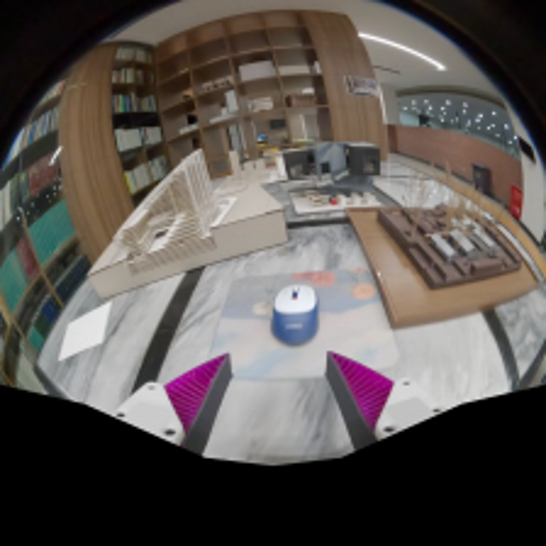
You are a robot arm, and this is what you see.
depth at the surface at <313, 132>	602.0 centimeters
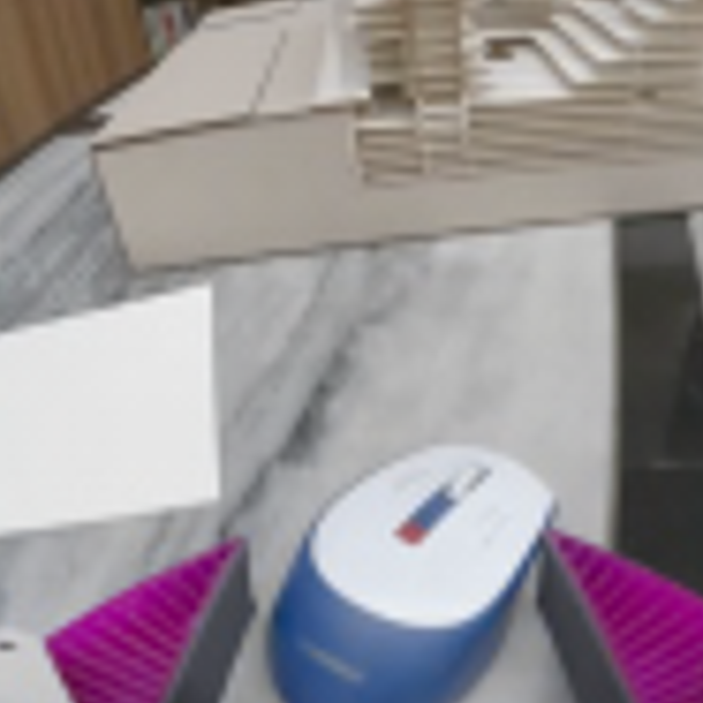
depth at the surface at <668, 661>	9.8 centimeters
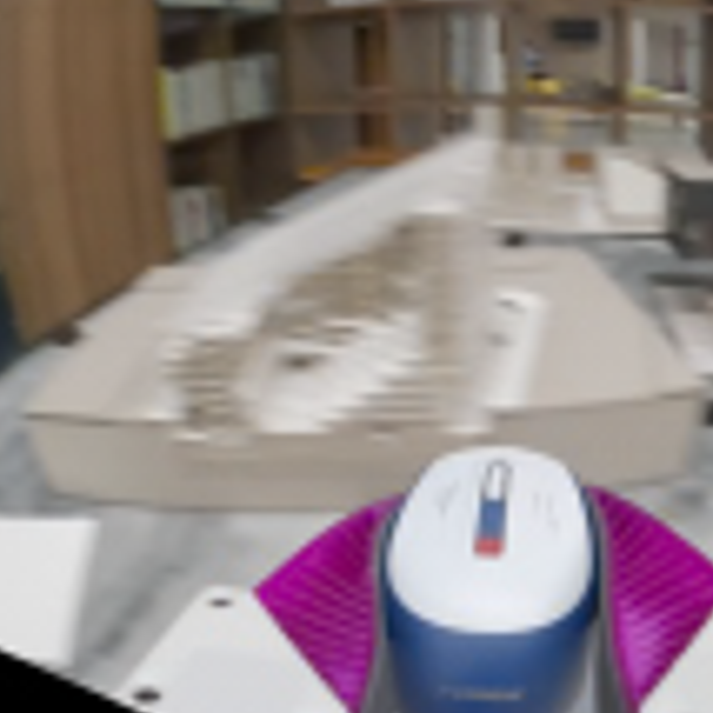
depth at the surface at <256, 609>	10.9 centimeters
